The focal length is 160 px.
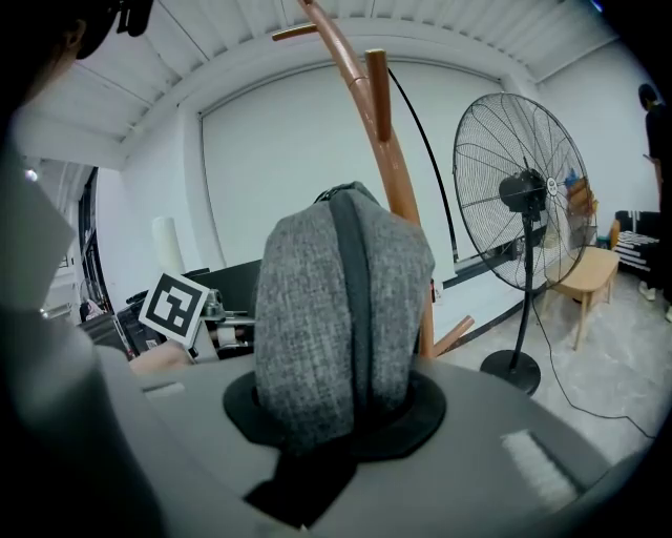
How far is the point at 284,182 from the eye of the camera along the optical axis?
3.210ft

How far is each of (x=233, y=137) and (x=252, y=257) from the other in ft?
3.234

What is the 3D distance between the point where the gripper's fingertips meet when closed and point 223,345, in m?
0.136

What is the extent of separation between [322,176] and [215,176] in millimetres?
859

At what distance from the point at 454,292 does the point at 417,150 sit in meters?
1.136

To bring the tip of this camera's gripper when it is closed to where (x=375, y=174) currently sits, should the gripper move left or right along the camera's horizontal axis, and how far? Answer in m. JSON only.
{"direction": "right", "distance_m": 0.259}

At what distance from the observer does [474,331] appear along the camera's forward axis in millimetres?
968

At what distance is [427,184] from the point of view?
0.984 m

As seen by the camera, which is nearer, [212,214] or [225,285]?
[225,285]

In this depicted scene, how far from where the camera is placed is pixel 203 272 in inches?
10.71

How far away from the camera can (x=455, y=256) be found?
1.086 meters

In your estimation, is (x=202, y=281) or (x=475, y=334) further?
(x=475, y=334)

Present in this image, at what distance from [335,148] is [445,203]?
2.922ft

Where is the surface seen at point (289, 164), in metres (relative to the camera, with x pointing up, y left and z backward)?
(0.692, 0.336, -0.956)

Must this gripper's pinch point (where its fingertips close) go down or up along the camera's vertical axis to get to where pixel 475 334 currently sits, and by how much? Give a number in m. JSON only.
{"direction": "down", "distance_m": 0.503}

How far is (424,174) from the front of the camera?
0.971m

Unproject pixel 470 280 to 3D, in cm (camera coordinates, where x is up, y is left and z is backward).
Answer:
(-13.2, -118.6, -117.1)

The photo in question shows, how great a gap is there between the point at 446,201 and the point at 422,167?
30.7 centimetres

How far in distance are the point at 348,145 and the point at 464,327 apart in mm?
1184

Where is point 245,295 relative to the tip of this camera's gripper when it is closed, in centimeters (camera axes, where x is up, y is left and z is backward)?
(-3.2, 25.3, -29.6)

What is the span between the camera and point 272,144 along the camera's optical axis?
36.43 inches

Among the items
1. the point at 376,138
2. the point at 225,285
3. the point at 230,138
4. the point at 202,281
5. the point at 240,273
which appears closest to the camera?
the point at 376,138

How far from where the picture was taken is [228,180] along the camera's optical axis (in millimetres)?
967

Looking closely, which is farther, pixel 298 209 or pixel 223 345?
pixel 298 209

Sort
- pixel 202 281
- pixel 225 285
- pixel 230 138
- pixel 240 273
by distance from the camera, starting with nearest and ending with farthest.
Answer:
1. pixel 202 281
2. pixel 225 285
3. pixel 240 273
4. pixel 230 138

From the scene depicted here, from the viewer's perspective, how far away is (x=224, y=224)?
3.364ft

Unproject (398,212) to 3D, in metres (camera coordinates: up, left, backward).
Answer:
(0.058, -0.066, -0.163)
